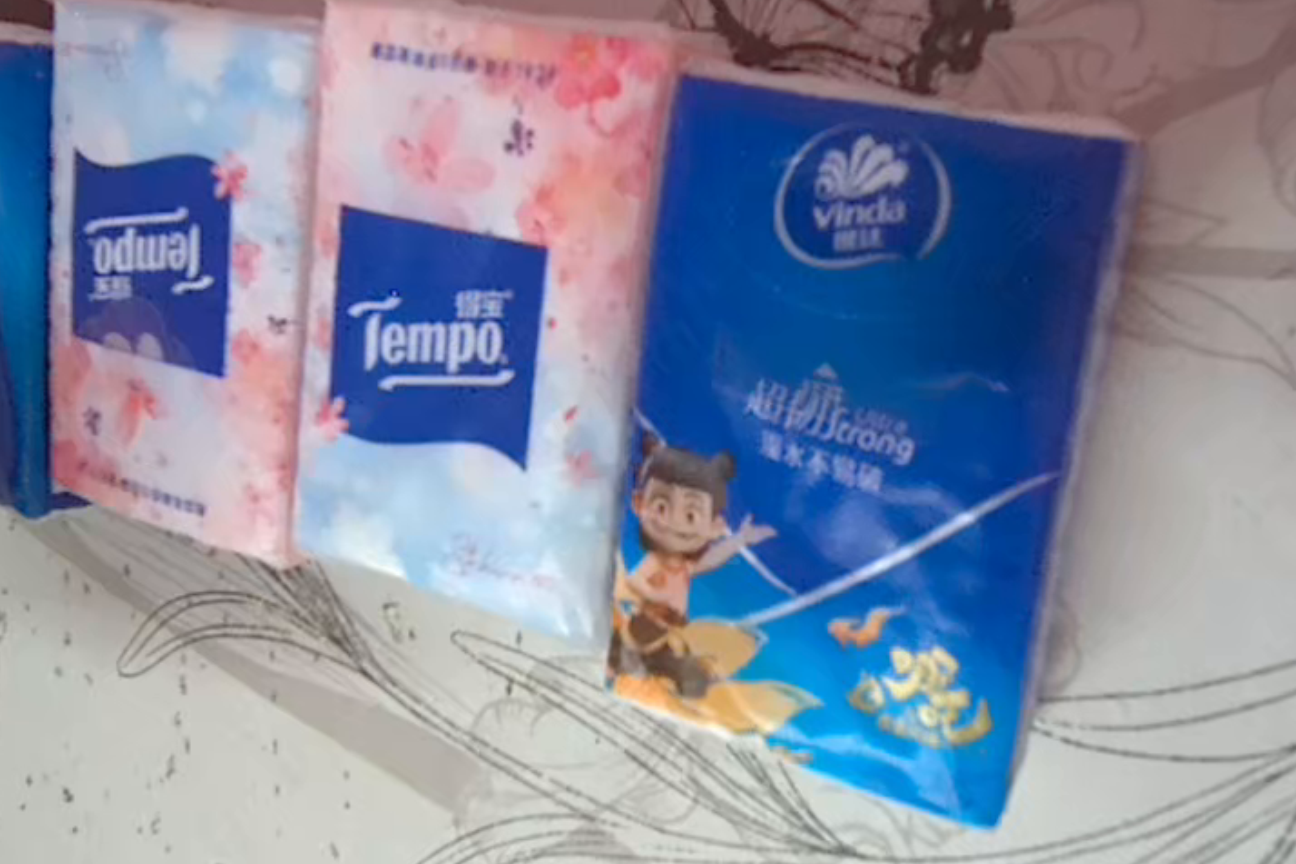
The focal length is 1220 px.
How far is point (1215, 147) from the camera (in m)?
0.145
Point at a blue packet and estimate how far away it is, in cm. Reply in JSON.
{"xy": [892, 242], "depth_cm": 13.4}
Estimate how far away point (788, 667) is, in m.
0.145
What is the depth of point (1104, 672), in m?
0.158
